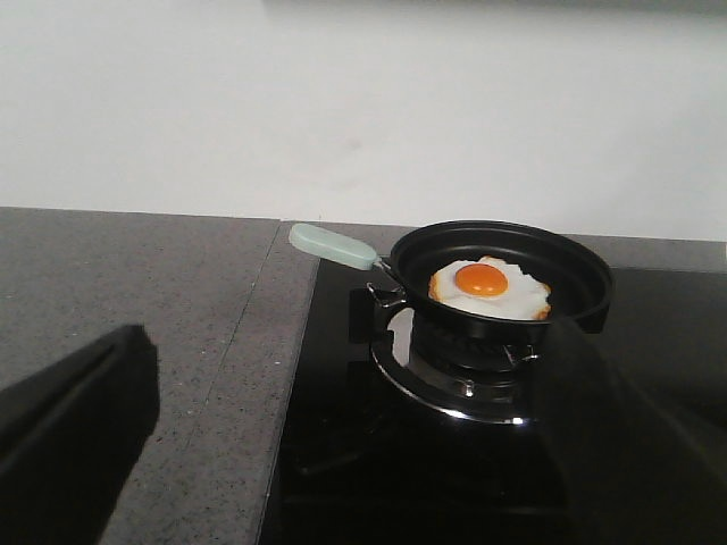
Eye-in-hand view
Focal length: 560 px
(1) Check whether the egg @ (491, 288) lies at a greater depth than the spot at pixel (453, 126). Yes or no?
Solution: no
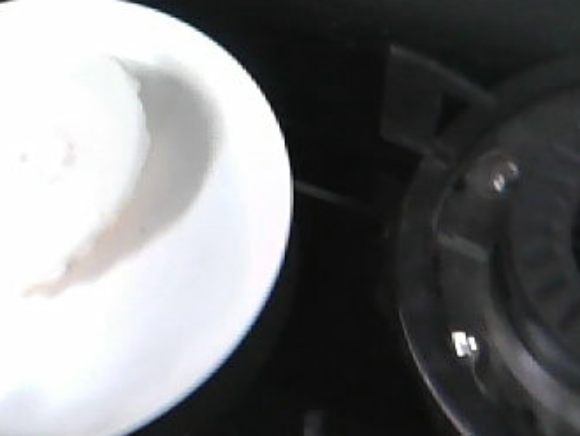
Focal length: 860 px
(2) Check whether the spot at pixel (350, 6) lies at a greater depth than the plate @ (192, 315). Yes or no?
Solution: yes
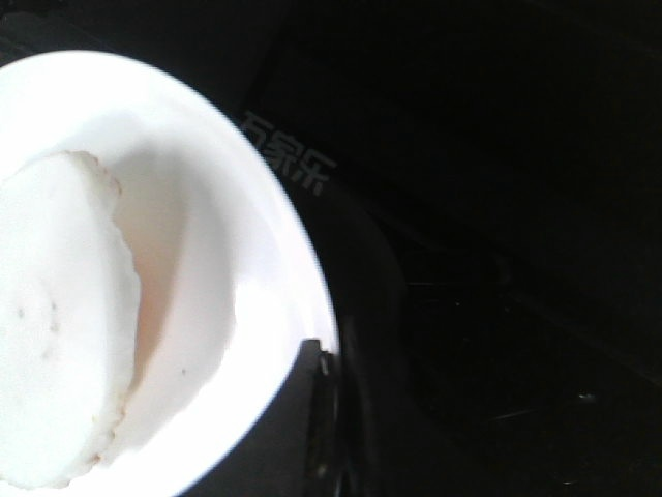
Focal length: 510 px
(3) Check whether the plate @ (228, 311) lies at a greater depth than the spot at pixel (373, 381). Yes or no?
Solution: yes
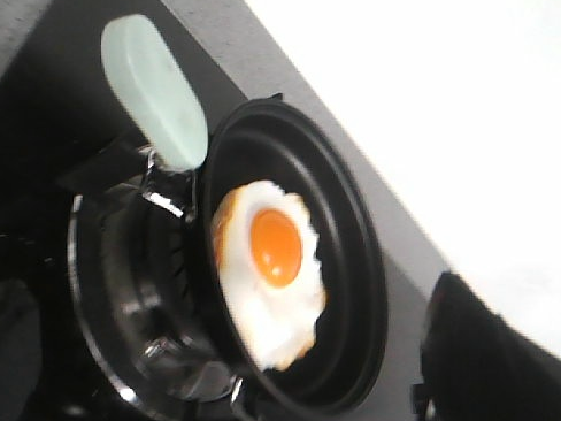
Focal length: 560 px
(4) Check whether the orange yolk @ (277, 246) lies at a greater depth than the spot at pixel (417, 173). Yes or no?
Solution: no
